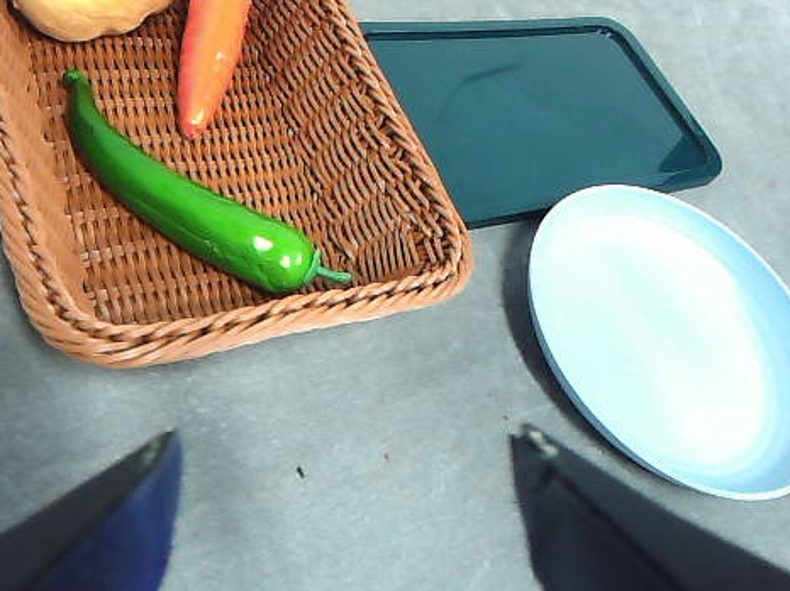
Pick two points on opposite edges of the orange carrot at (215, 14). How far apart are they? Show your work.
True size ≈ 3.1 cm
Edge pixels: (188, 11), (247, 18)
Apparent size = √((247 − 188)² + (18 − 11)²) = 59 px
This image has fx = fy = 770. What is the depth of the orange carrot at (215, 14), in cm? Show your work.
Depth = focal length × true size / apparent size = 770 × 3.1 / 59 = 40.5 cm
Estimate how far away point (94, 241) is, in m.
0.348
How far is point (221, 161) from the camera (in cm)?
39.7
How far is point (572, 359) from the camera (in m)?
0.411
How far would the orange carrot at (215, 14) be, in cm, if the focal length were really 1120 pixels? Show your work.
Depth = focal length × true size / apparent size = 1120 × 3.1 / 59 = 58.8 cm
